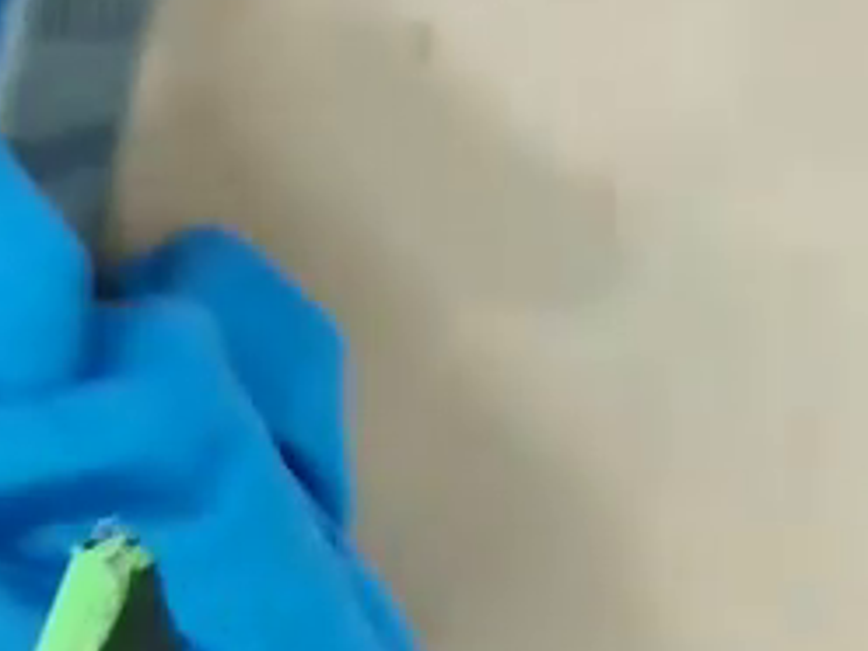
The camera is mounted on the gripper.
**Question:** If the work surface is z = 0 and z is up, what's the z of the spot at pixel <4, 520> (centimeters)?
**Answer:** about 14.3 cm

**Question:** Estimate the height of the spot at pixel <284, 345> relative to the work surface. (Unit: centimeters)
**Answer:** about 3.7 cm

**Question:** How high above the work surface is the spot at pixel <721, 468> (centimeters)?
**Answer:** about 0.0 cm

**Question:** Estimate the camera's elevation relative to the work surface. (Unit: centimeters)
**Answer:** about 35.1 cm

